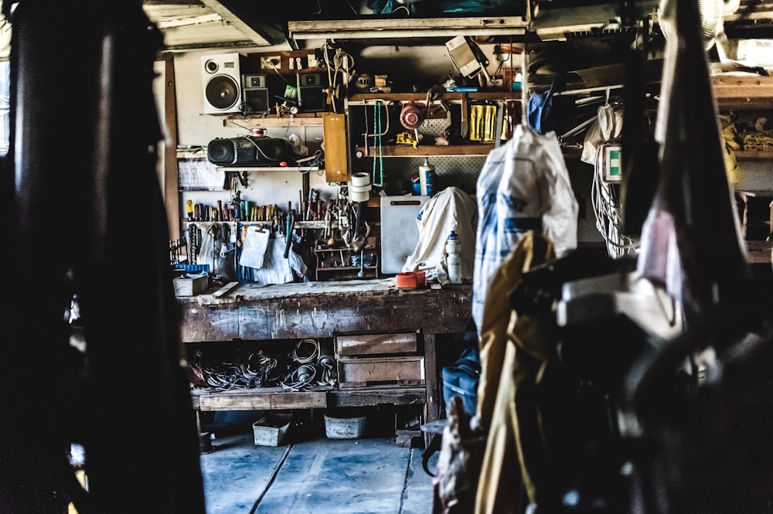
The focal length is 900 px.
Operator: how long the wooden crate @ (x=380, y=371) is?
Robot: about 0.47 metres
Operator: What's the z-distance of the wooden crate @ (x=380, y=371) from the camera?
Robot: about 4.90 metres
